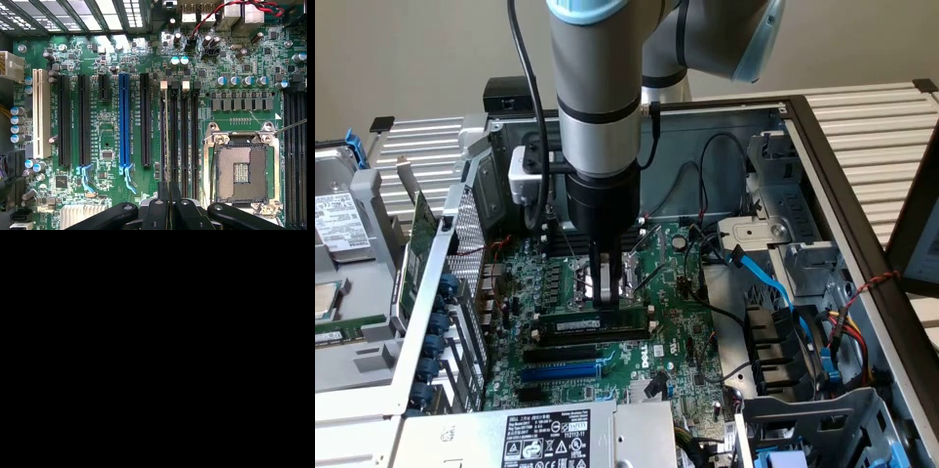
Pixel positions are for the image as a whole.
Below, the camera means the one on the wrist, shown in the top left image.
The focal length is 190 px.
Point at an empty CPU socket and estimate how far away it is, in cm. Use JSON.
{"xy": [240, 172], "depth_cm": 18.8}
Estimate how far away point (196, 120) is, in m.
0.189
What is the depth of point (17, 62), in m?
0.182
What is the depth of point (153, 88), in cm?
19.1
